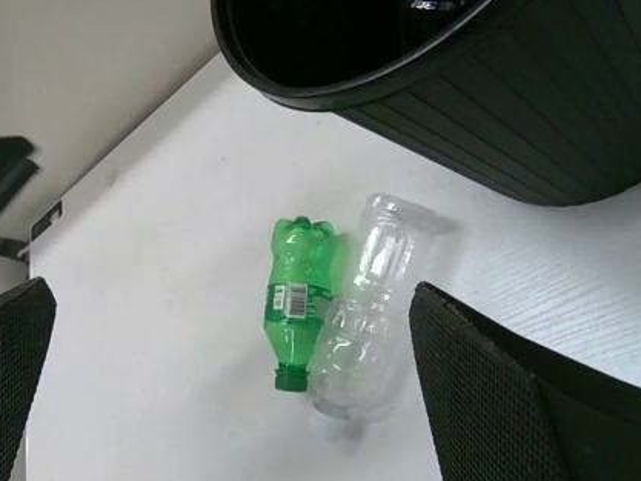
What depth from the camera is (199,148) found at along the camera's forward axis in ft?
2.600

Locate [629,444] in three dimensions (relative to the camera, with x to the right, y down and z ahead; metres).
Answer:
(0.031, 0.021, 0.065)

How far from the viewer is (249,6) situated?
14.47 inches

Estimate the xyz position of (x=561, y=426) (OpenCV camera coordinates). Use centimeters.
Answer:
(3.0, 2.3, 7.9)

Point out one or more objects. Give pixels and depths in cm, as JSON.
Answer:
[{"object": "bin", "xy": [548, 63], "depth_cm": 28.2}]

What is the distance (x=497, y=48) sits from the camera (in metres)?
0.259

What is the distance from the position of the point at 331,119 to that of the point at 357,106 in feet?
1.235

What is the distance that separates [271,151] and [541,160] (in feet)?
1.251

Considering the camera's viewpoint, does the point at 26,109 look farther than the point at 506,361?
Yes

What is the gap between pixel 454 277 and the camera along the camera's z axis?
0.516 m

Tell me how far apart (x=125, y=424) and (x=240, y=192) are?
333 mm

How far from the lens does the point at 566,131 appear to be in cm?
34.5

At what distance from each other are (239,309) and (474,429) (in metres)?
0.575

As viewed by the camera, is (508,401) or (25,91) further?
(25,91)

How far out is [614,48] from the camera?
300 millimetres

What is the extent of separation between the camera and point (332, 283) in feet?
1.915

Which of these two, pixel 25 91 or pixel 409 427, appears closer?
pixel 409 427

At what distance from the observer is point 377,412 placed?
53.0 cm
